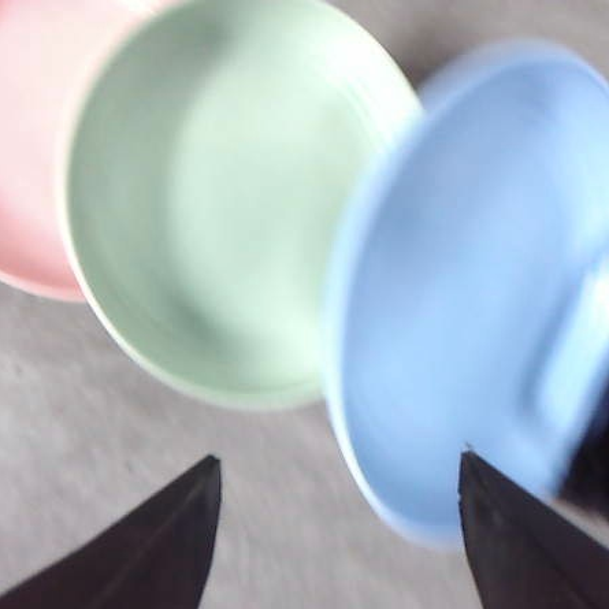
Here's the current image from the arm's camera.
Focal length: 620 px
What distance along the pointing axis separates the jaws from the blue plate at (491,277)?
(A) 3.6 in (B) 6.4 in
B
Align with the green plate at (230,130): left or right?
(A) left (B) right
A
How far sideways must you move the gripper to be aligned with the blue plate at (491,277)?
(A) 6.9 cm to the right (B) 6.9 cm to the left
A
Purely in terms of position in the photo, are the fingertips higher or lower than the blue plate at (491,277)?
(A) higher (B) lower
B
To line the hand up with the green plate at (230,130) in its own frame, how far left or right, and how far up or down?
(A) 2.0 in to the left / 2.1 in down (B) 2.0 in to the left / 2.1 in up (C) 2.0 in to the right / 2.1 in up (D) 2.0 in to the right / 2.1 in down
B
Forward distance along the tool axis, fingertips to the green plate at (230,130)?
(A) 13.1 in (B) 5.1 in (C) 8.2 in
C
